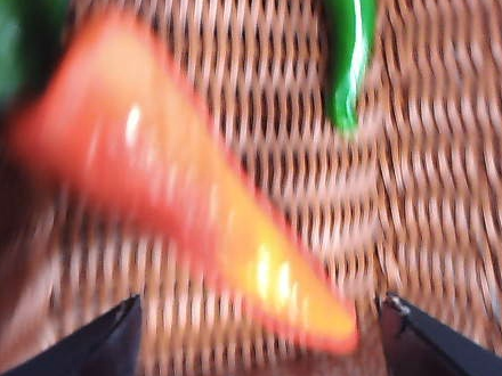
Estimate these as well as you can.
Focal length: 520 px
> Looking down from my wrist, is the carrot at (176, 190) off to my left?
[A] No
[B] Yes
B
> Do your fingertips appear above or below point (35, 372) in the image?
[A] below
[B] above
B
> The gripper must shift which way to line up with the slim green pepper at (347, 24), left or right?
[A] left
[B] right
B
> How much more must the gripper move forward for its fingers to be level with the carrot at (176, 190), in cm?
1.0 cm
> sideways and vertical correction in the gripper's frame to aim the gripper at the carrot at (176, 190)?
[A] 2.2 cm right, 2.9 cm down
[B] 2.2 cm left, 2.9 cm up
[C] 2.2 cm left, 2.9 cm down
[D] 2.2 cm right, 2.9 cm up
B
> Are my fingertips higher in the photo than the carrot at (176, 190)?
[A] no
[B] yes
A
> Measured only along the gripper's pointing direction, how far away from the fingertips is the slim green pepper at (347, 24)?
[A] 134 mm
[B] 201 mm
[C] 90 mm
C
